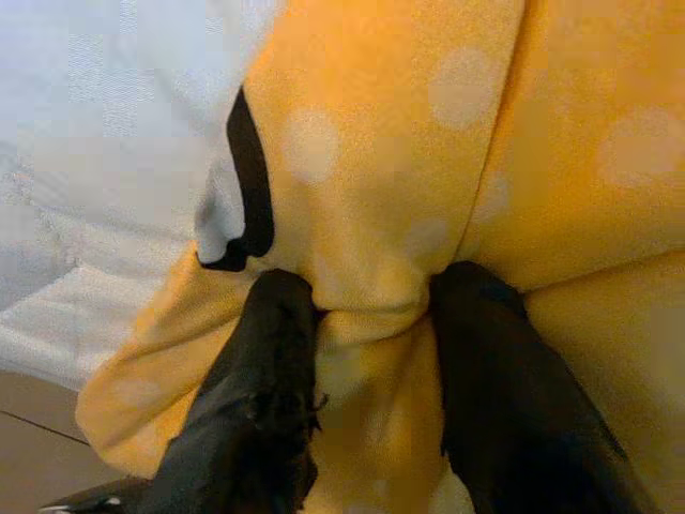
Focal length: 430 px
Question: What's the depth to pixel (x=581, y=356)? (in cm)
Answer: 8.1 centimetres

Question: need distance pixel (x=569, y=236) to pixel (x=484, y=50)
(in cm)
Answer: 3.4 centimetres

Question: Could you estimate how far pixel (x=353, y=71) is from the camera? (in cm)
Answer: 6.3 centimetres

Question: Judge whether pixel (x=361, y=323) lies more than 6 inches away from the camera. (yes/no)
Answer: no

